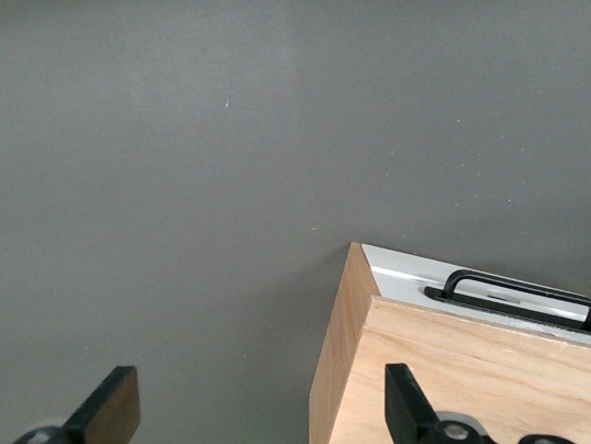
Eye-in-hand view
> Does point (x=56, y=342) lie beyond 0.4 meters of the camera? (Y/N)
Y
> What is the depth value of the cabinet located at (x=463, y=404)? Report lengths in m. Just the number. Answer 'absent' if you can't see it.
0.420
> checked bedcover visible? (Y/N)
N
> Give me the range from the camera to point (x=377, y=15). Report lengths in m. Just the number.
0.543
